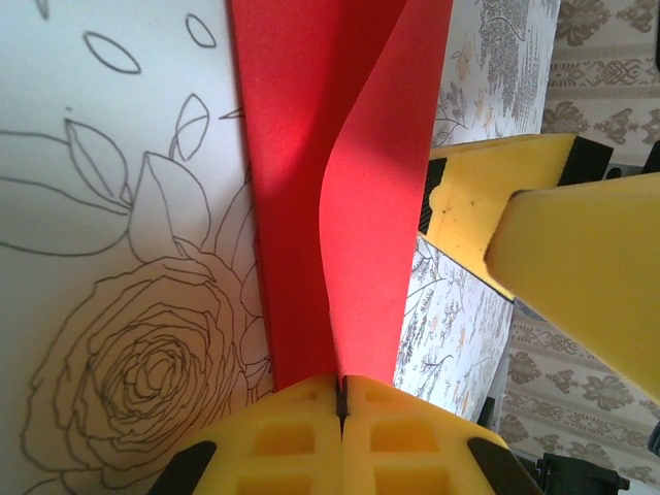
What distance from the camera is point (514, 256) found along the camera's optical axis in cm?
6.5

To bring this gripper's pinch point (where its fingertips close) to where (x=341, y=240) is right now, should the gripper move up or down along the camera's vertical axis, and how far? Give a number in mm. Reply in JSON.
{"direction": "up", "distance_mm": 36}

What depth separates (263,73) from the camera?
73 mm

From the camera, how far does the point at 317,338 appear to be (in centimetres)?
9.6

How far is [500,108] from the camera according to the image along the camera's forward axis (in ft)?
0.914

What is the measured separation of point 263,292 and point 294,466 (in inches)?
1.48

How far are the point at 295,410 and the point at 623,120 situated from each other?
66.5 centimetres

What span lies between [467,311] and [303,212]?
24.2cm

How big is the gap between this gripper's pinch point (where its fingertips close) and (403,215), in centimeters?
5.2

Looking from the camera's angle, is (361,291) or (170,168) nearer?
(170,168)

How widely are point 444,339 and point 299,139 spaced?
0.648 feet

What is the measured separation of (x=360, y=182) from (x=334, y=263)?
0.021 metres

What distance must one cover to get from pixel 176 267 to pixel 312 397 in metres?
0.036

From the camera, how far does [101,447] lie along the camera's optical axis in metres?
0.059

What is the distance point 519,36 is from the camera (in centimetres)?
29.5

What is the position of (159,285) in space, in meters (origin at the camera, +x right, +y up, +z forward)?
(-0.028, -0.006, 0.063)

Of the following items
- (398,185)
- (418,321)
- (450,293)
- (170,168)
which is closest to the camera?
(170,168)

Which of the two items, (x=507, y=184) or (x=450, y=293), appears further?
(x=450, y=293)

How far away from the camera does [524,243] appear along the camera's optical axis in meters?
0.064

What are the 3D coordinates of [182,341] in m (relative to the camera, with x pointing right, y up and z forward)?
(-0.026, -0.016, 0.069)

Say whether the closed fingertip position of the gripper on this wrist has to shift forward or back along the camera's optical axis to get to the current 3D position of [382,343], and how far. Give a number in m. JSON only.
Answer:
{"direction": "forward", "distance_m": 0.032}

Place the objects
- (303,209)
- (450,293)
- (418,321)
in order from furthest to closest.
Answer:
1. (450,293)
2. (418,321)
3. (303,209)

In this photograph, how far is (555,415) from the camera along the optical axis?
72.2 centimetres

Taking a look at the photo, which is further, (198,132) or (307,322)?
(307,322)

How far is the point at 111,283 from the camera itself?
0.185 feet

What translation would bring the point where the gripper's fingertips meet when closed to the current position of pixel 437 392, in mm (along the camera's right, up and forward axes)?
(65, -58, 161)

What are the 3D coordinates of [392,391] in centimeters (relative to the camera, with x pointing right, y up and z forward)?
(1.2, -2.8, 8.0)
